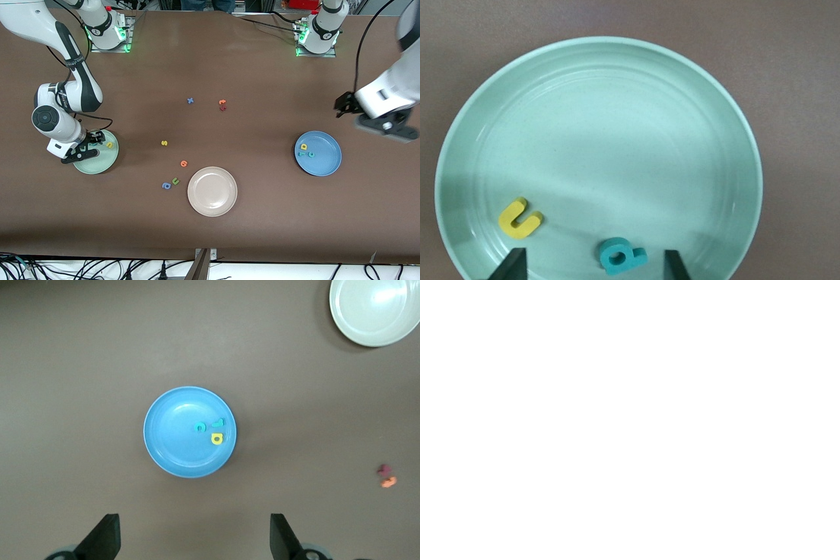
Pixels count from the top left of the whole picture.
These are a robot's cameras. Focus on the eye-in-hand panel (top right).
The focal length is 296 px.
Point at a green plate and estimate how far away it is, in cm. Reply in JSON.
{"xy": [600, 84], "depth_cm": 18.0}
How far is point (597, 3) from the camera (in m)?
0.176
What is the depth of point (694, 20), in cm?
18.2
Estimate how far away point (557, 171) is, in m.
0.193
